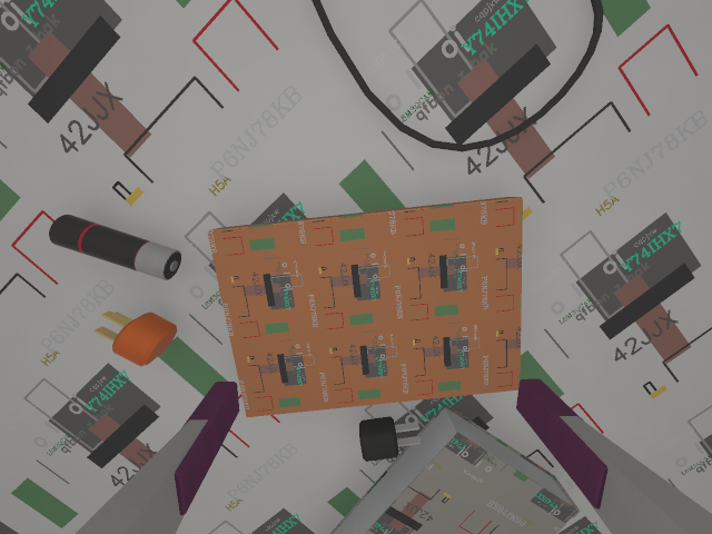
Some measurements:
How far would I have to move to get from the book at <374, 305> to the spot at <309, 392> in a straight line (meters)?
roughly 0.077 meters

Tell me how far it is between the battery at <115, 246> and the spot at <580, 141>. Report lengths in meters.
roughly 0.301 meters

Of the battery at <115, 246> and the plug at <384, 437>, which sits deeper in the scene?
the plug

What's the as-the-crow-flies distance from the charger at <139, 336> to the plug at <384, 437> (meters)?
roughly 0.176 meters

Please determine how far apart the spot at <293, 179> and the spot at <603, 250> are. Report lengths in meters.
roughly 0.219 meters

Depth reading at the charger at <139, 336> (meters)?
roughly 0.195 meters

